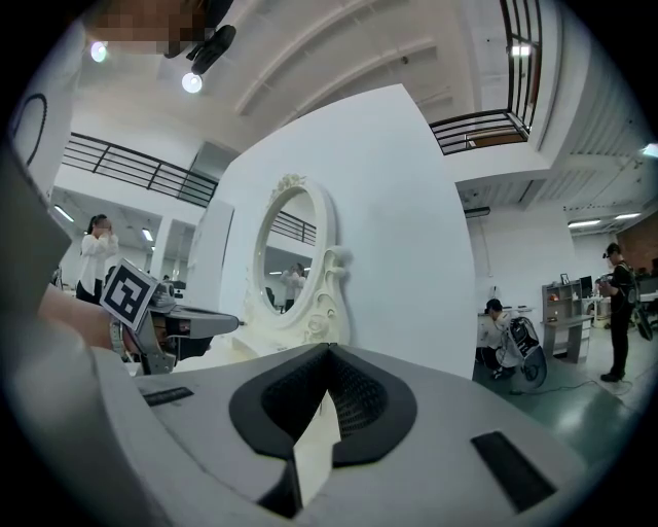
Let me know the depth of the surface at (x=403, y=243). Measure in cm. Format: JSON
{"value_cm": 38.5}
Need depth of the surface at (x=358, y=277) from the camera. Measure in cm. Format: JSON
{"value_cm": 44.7}
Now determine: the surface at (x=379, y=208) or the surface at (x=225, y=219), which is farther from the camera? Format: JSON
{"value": "surface at (x=225, y=219)"}
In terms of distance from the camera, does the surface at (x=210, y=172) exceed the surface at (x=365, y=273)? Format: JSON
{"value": true}
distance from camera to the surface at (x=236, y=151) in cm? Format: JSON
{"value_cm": 392.4}
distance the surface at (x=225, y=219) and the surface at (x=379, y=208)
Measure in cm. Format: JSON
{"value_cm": 151.7}
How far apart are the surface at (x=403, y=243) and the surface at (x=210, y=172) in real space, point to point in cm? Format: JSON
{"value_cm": 598.3}
